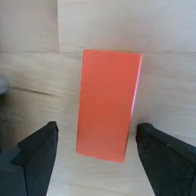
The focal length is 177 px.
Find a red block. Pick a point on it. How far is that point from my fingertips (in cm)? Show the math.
Where the fingertips would meet: at (94, 130), depth ≈ 11.0 cm
Red block: at (109, 106), depth ≈ 9.3 cm
Forward = object depth - fingertip depth = 9.3 - 11.0 = -1.7 cm
Right of the fingertips ≈ 0.6 cm
Down from the fingertips ≈ -1.6 cm
Straight-line distance = sqrt(forward^2 + right^2 + down^2) = sqrt((-1.7)^2 + 0.6^2 + (-1.6)^2) = 2.4 cm
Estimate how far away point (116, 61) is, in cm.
8.7
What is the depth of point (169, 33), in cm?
8.8
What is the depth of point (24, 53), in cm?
11.0
